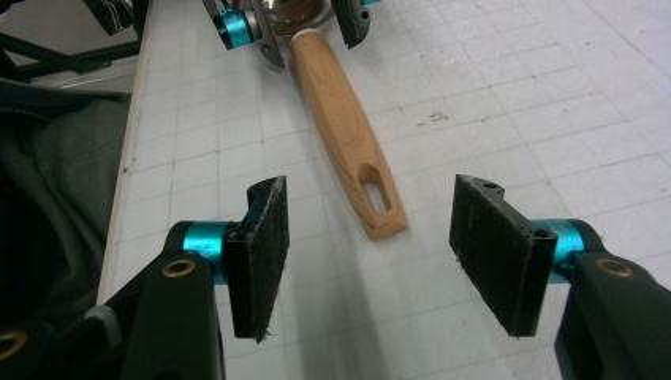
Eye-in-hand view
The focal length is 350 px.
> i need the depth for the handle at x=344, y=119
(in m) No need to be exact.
Estimated at 0.15 m.
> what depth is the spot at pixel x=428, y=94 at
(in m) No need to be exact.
About 0.18 m.
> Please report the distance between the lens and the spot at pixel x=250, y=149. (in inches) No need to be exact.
That's 7 in.
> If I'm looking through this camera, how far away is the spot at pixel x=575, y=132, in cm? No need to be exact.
About 15 cm from the camera.
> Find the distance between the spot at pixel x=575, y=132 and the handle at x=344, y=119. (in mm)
It comes to 104 mm.
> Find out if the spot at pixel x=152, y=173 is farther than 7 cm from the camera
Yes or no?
Yes
